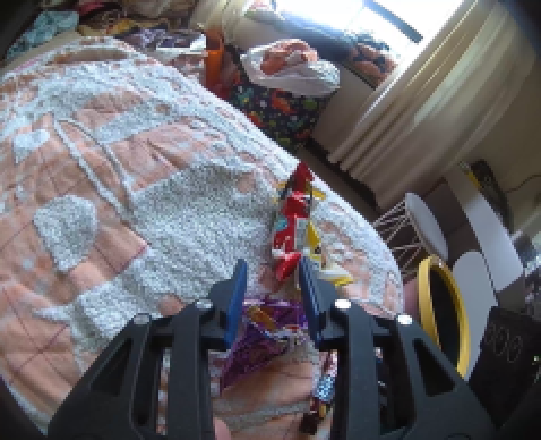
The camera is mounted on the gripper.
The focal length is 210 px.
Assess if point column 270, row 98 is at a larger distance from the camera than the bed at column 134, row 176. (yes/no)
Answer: yes
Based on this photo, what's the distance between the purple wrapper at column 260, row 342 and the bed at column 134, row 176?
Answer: I get 13.4 centimeters.
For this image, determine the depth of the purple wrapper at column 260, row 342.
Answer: Looks like 8.7 centimeters.
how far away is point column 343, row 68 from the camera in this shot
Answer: It's about 96.2 centimeters away.
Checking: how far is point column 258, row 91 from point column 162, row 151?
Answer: Roughly 86.7 centimeters.
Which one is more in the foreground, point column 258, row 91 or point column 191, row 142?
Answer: It's point column 191, row 142.
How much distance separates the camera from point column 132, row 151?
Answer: It's about 13.5 centimeters away.
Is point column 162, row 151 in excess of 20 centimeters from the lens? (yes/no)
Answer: no
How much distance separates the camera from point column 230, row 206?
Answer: Roughly 16.4 centimeters.
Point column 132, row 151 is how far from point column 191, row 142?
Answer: roughly 5.5 centimeters
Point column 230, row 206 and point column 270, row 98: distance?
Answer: It's about 86.2 centimeters.
